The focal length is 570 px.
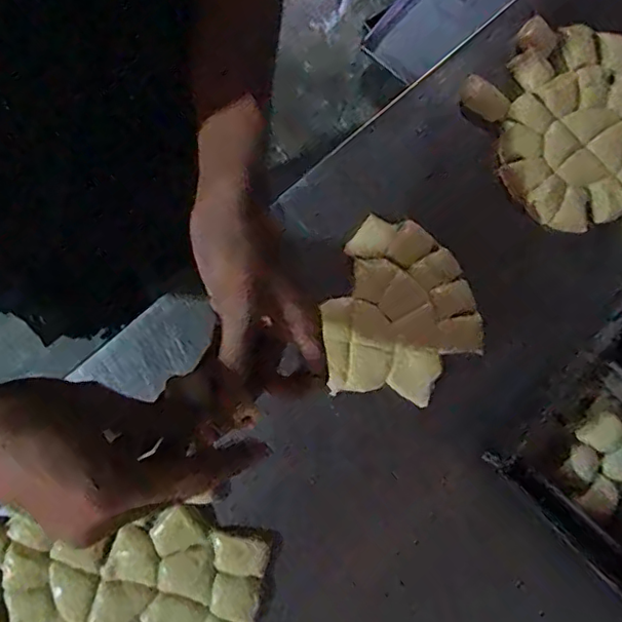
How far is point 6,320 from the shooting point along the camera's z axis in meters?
0.466

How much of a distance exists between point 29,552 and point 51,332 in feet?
0.601

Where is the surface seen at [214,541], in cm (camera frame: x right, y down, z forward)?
(-8.3, 19.1, 50.9)

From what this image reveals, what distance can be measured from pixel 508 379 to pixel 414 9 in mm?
1184

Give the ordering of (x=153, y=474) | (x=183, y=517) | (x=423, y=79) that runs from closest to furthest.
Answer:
(x=153, y=474)
(x=183, y=517)
(x=423, y=79)

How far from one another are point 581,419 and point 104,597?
17.04 inches

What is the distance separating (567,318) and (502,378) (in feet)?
0.259

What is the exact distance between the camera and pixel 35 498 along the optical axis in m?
0.288

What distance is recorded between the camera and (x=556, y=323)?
53.1 centimetres

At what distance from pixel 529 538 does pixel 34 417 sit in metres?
0.441

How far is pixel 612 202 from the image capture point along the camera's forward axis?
0.535 metres

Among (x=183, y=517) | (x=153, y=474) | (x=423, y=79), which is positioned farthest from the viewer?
(x=423, y=79)

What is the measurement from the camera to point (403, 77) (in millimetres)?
1345

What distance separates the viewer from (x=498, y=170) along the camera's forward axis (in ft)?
1.788

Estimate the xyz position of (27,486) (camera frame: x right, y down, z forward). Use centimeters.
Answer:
(-13.9, 8.4, 28.7)

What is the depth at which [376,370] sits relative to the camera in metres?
0.518

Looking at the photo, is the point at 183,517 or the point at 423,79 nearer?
the point at 183,517

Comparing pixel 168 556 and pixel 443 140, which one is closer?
pixel 168 556

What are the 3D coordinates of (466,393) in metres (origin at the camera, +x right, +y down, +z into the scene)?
(0.143, 0.073, 0.550)

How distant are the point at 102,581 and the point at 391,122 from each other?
0.496 metres

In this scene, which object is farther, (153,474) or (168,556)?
(168,556)

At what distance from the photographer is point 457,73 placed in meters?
0.537

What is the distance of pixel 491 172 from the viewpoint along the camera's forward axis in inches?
21.62
